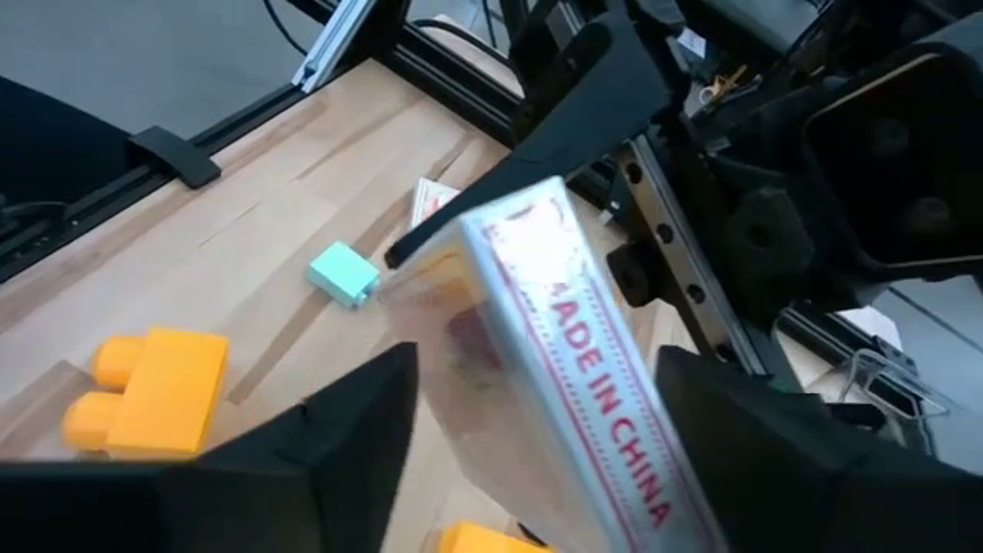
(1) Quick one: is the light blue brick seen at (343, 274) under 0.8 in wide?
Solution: no
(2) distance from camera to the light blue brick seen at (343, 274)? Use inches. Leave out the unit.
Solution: 13.8
